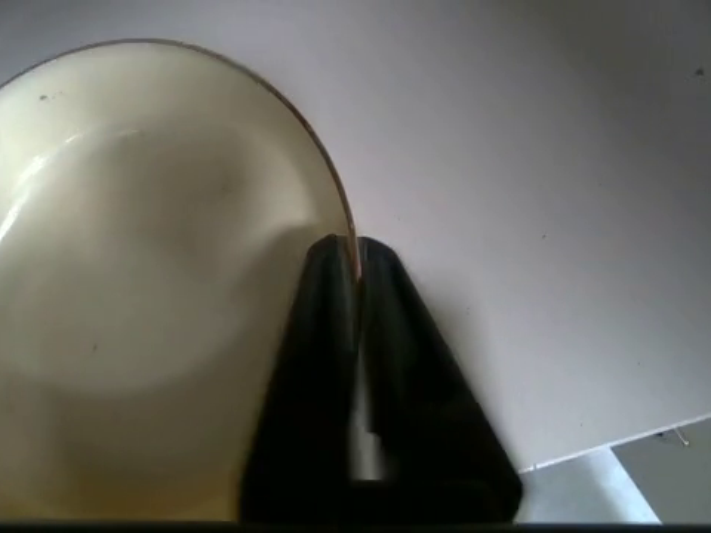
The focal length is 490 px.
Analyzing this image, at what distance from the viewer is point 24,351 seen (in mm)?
169

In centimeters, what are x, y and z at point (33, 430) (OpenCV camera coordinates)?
(-11.2, 5.7, 15.9)

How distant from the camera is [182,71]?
165mm

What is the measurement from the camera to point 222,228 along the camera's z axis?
174 millimetres

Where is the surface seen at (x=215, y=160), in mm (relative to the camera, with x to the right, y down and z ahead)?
(-52, -39, 174)

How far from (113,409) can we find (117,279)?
0.156ft

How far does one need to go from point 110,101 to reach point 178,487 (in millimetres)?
140

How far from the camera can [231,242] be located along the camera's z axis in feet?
0.57

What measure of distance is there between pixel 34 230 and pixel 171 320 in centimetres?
6.7

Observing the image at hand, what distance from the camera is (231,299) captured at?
17.1cm

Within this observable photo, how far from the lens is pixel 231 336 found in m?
0.17

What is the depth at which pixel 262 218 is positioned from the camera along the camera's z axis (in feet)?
0.56

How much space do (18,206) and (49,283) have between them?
0.108 ft

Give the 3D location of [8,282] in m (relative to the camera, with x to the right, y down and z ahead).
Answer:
(-0.133, 0.006, 0.173)

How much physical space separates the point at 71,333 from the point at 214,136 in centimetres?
9.1

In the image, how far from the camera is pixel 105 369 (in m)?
0.17

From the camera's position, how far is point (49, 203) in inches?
7.05

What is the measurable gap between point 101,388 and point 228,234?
7.2 centimetres
